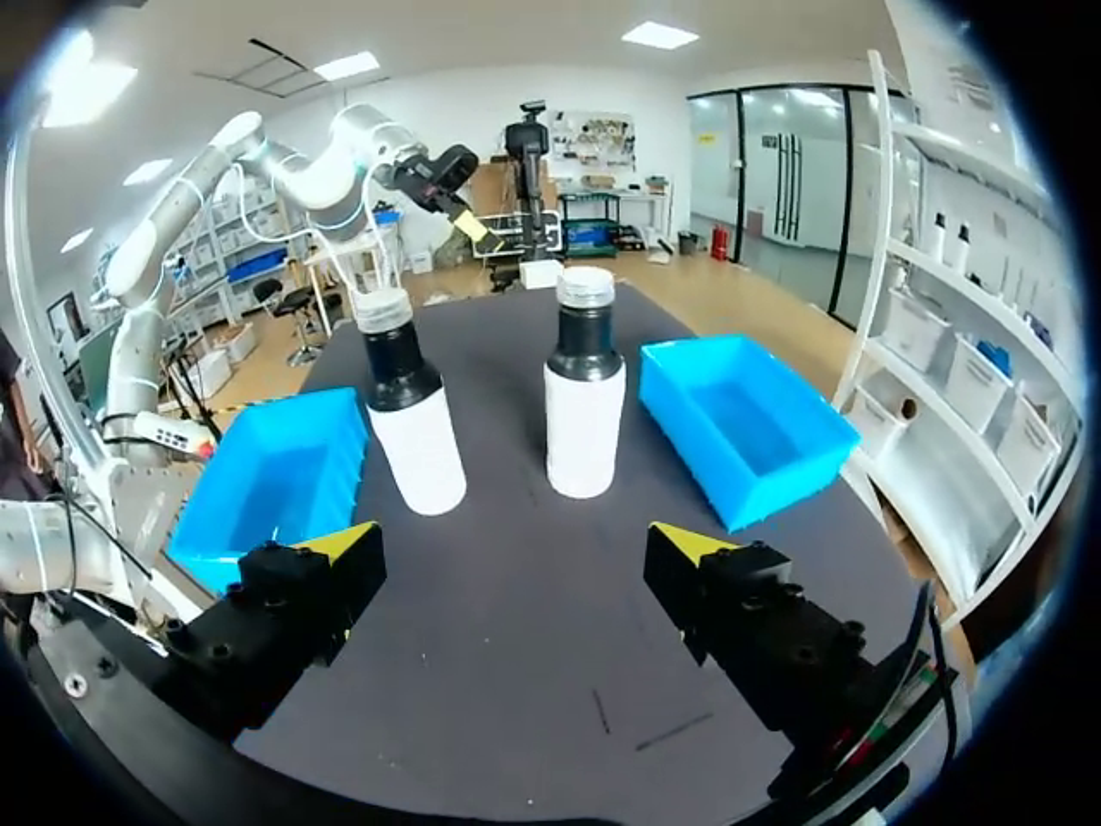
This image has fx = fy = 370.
For my lab report, what is the width of the bottle seen at column 582, row 370? -> about 2.3 inches
What distance is the bottle seen at column 582, row 370 from the camera at? -> about 10.1 inches
